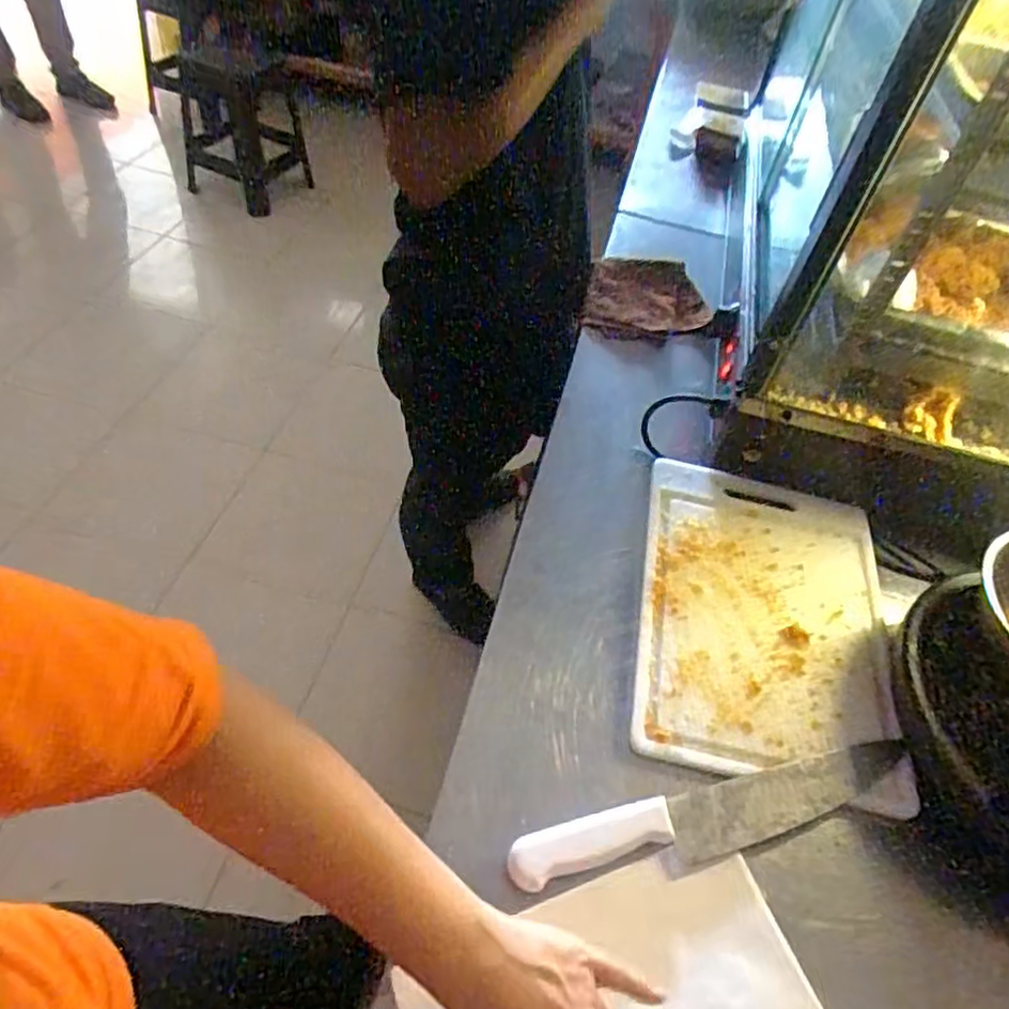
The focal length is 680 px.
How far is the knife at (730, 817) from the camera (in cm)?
53.3
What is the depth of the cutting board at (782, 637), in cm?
66.4
